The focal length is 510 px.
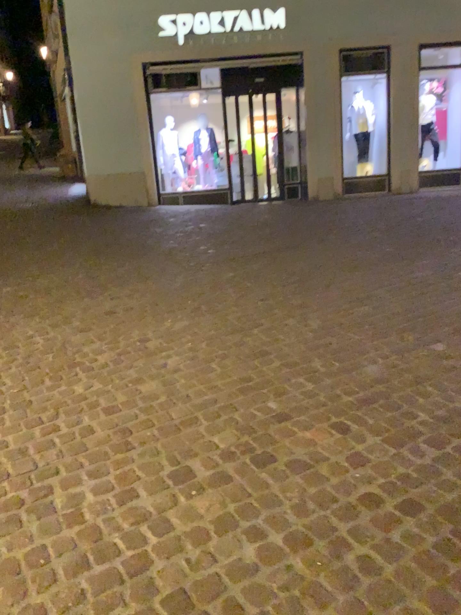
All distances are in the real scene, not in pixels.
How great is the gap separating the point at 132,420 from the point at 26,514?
672 millimetres

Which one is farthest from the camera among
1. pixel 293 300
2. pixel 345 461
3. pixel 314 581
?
pixel 293 300

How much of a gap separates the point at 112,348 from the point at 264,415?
4.01ft

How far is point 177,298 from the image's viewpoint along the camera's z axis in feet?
13.7

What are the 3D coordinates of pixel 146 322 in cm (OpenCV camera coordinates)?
(-60, 15, 367)

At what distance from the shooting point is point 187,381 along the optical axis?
9.16 ft

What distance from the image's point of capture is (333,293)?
13.8ft

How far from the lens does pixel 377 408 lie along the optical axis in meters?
2.50

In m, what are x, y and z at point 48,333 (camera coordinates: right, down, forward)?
(-1.26, 0.23, 3.54)

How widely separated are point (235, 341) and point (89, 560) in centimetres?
181

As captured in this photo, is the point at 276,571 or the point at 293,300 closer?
the point at 276,571

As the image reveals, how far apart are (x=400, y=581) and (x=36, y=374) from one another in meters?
2.21

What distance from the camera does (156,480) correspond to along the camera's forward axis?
2.02 m

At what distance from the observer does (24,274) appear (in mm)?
4980

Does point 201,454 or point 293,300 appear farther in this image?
point 293,300

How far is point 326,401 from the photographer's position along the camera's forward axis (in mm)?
2578

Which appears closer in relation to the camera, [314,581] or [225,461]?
[314,581]

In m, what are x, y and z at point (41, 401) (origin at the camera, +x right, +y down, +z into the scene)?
(-0.99, 0.52, 2.66)

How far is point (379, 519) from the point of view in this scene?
70.7 inches

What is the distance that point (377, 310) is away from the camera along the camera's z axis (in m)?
3.79

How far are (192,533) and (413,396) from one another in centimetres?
140

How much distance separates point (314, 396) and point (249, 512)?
35.7 inches

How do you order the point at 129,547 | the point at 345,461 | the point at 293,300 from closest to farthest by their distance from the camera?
the point at 129,547 < the point at 345,461 < the point at 293,300
